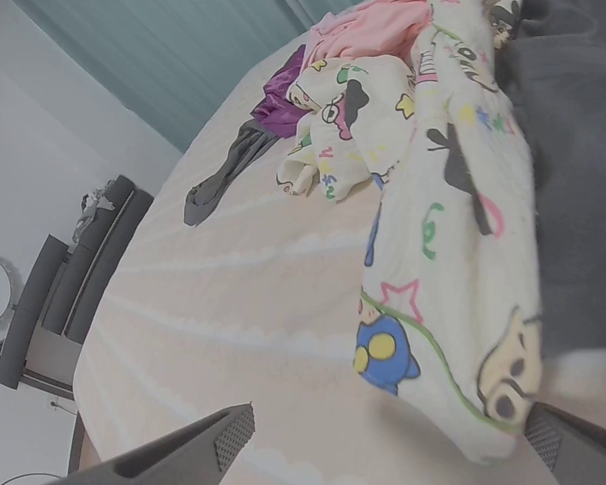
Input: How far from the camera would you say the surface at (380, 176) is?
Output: 6.9 inches
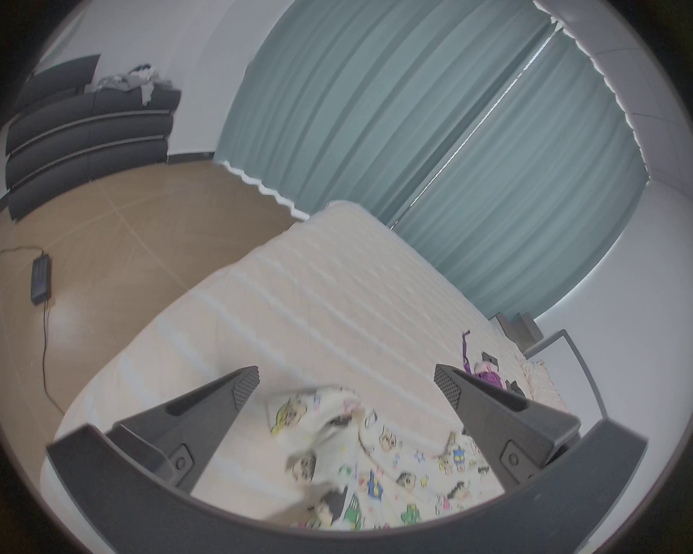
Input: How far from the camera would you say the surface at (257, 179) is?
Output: 54.9 inches
